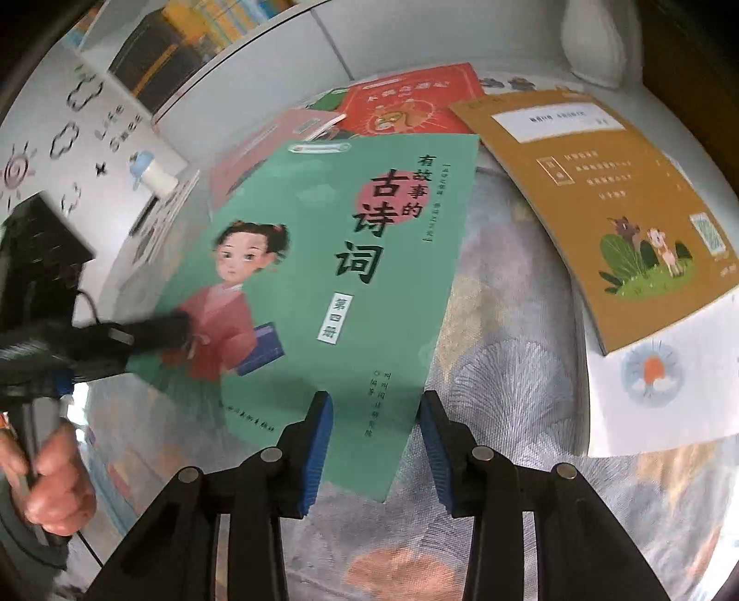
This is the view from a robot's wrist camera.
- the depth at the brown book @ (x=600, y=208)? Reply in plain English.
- The brown book @ (x=600, y=208) lies at roughly 106 mm from the camera.
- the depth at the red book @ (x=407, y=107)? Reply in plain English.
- The red book @ (x=407, y=107) lies at roughly 209 mm from the camera.
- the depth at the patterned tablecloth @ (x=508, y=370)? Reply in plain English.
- The patterned tablecloth @ (x=508, y=370) lies at roughly 110 mm from the camera.
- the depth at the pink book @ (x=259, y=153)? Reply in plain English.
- The pink book @ (x=259, y=153) lies at roughly 322 mm from the camera.
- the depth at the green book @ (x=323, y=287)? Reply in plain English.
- The green book @ (x=323, y=287) lies at roughly 159 mm from the camera.
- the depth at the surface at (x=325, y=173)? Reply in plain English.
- The surface at (x=325, y=173) lies at roughly 198 mm from the camera.
